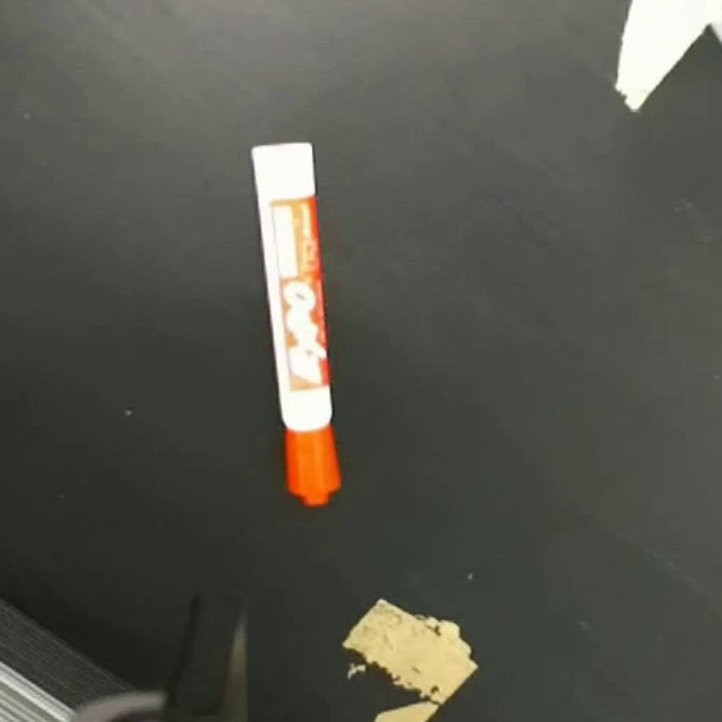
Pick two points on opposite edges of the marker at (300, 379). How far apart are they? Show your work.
Actual size: about 12.5 cm
Edges: (282, 145), (311, 506)
Size in pixels = sqrt((311 - 282)^2 + (506 - 145)^2) = 362 px
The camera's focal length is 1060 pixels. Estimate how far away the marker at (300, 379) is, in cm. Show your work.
Distance = focal length * actual size / size in pixels = 1060 * 12.5 / 362 = 36.6 cm
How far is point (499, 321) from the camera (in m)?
0.376
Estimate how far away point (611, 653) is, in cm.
42.3
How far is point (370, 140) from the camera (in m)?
0.351
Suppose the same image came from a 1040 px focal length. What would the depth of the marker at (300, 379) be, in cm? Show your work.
Distance = focal length * actual size / size in pixels = 1040 * 12.5 / 362 = 35.9 cm
